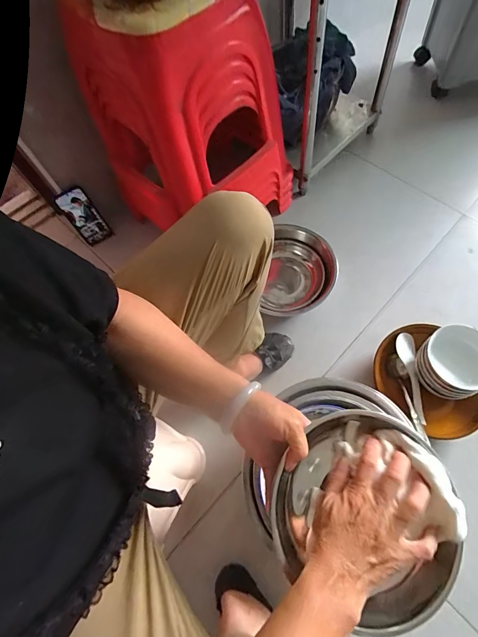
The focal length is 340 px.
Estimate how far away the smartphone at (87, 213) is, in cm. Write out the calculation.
Opposite edges: (64, 191), (103, 241)
Real span across the view ≈ 18.3 cm
Span in the image = sqrt((103 - 64)^2 + (241 - 191)^2) = 63 px
Distance = focal length * real span / span in the image = 340 * 18.3 / 63 = 98.8 cm
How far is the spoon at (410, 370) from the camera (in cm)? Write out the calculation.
Opposite edges: (405, 332), (420, 423)
Real span across the view ≈ 20.3 cm
Span in the image = sqrt((420 - 405)^2 + (423 - 332)^2) = 92 px
Distance = focal length * real span / span in the image = 340 * 20.3 / 92 = 75.0 cm
